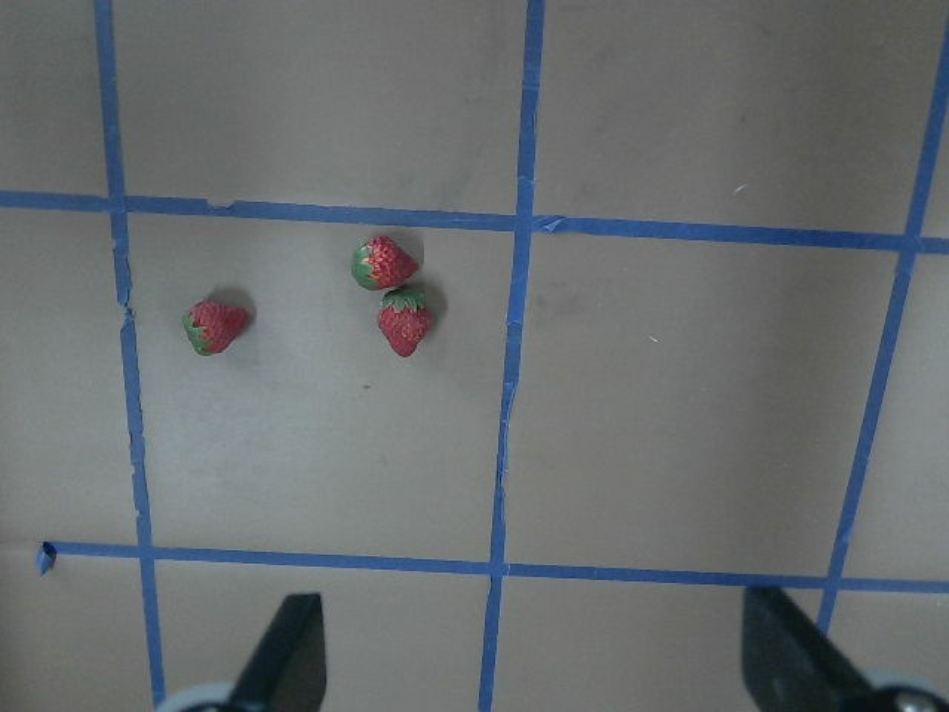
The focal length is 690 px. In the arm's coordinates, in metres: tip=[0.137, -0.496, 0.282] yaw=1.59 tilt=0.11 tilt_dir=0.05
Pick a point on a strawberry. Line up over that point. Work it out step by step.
Strawberry: at (383, 266)
Going straight down, the gripper lands at: (497, 355)
Error right in the picture ≈ -0.065 m
Error up in the picture ≈ 0.061 m
Picture right, in the arm's axes = (cos(yaw), sin(yaw)) = (cos(1.59), sin(1.59)) = (-0.019, 1.000)
Picture up, in the arm's axes = (-sin(yaw), cos(yaw)) = (-1.000, -0.019)
Move = error right × picture right + error up × picture up = -0.065 × (-0.019, 1.000) + 0.061 × (-1.000, -0.019) = (-0.060, -0.066) m
Goal = tip + move = (0.137, -0.496) + (-0.060, -0.066) = (0.077, -0.562) m
Distance to move = √((-0.060)² + (-0.066)²) = 0.089 m
Lined up before the move (within 0.02 m)? 0.089 ≥ 0.02, so no
